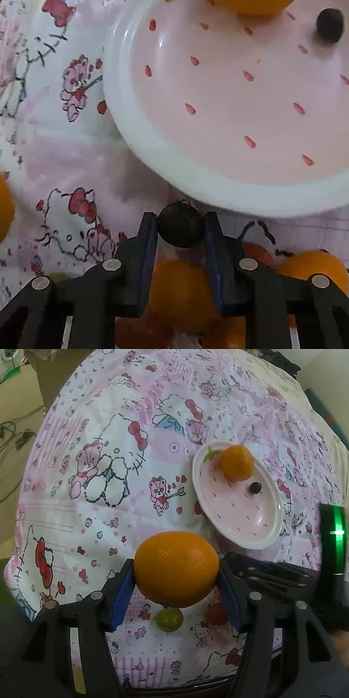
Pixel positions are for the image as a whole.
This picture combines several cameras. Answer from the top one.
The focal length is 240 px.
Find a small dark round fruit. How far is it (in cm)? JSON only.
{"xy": [180, 225], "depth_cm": 11.6}
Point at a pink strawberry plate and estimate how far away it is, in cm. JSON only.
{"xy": [261, 194], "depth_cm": 10.0}
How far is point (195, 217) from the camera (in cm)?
11.8
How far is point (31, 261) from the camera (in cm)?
15.5
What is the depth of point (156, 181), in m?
0.142
